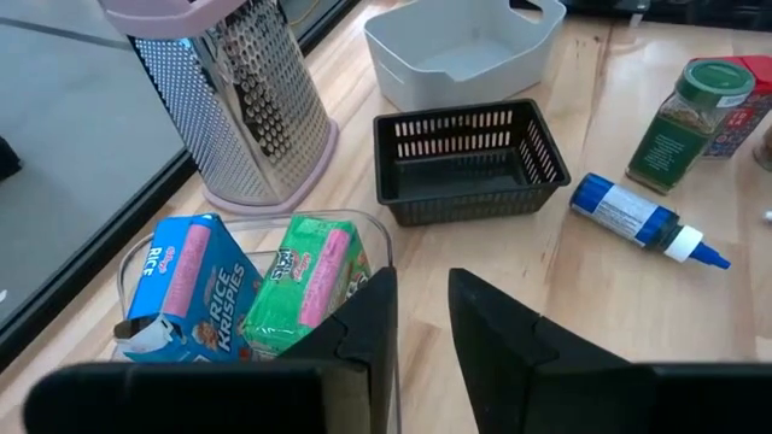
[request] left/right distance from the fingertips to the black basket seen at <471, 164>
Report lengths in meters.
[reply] 0.073 right
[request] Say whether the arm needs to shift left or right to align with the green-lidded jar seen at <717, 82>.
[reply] right
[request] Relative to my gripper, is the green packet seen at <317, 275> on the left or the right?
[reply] left
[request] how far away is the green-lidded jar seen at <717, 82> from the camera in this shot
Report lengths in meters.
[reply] 0.282
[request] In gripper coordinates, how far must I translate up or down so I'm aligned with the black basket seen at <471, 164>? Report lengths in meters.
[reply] 0.027 down
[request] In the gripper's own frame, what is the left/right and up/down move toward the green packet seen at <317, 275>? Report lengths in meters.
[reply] 0.046 left, 0.037 down
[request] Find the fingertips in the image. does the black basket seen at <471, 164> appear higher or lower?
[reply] higher
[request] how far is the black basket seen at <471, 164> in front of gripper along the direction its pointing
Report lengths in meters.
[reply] 0.300
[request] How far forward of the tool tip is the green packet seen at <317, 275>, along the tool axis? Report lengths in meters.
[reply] 0.078
